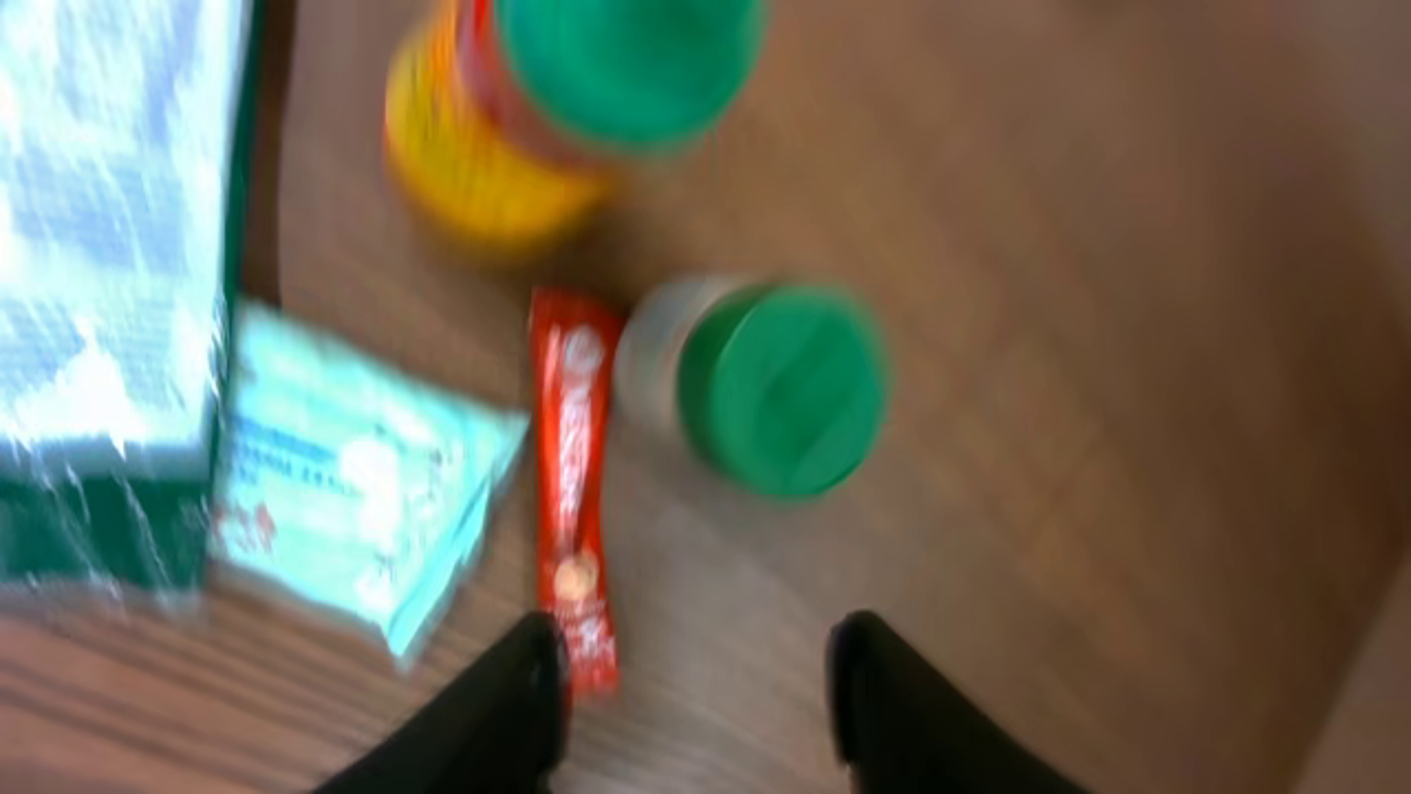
- how wide would u say the wipes packet located at 364,464 is
(A) 8.1 cm
(B) 4.1 cm
- A
- Is it the wipes packet located at 364,464 or the red packet located at 576,329 that's farther from the camera?
(A) the red packet
(B) the wipes packet
- A
